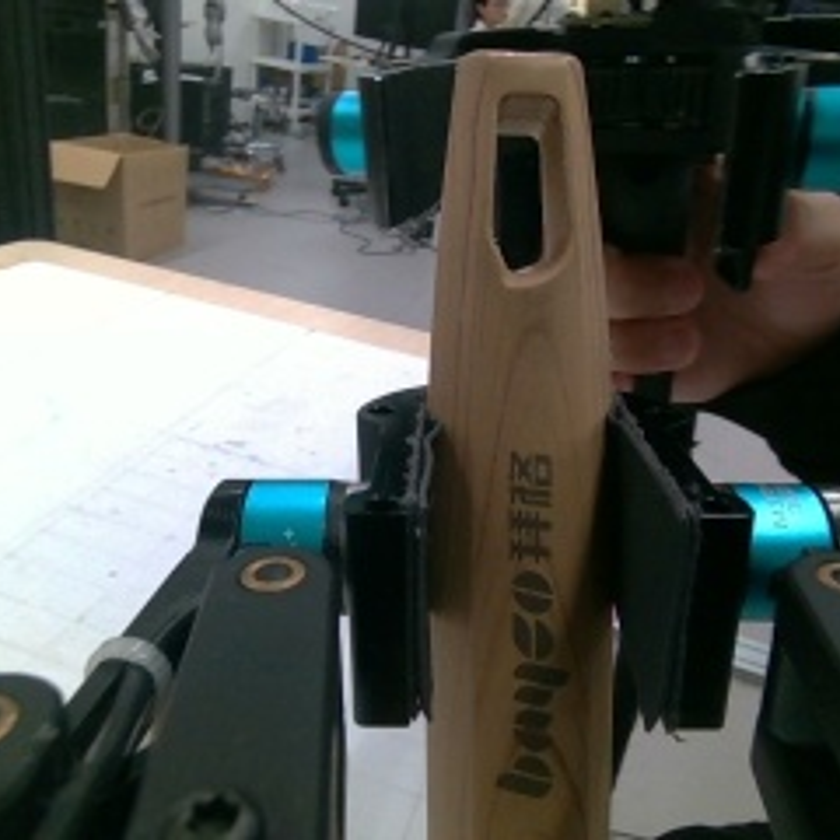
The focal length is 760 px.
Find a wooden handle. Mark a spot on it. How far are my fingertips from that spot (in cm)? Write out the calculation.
Where the fingertips would meet: at (506, 469), depth: about 11.4 cm
Wooden handle: at (516, 435), depth: about 7.9 cm
Forward = object depth - fingertip depth = 7.9 - 11.4 = -3.5 cm
Right of the fingertips: about -0.2 cm
Down from the fingertips: about -0.6 cm
Distance = sqrt(forward^2 + right^2 + down^2) = sqrt((-3.5)^2 + (-0.2)^2 + (-0.6)^2) = 3.6 cm
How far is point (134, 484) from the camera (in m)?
0.369
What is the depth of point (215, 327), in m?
0.561
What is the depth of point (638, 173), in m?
0.192
